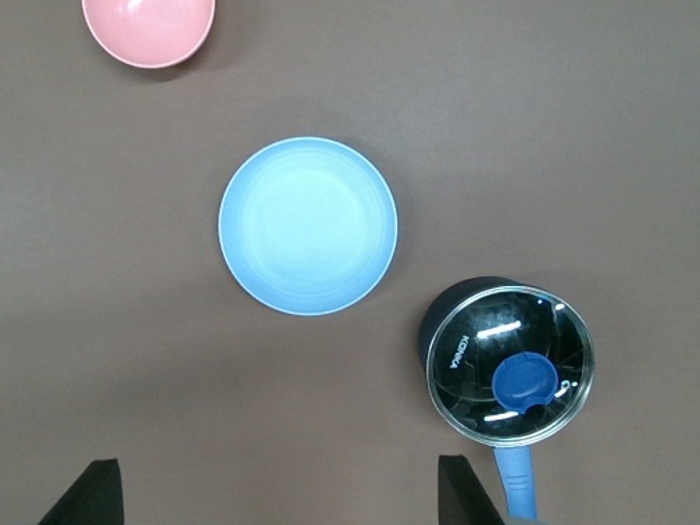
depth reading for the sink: No sink visible.
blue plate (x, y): (307,225)
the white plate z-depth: White plate not visible.
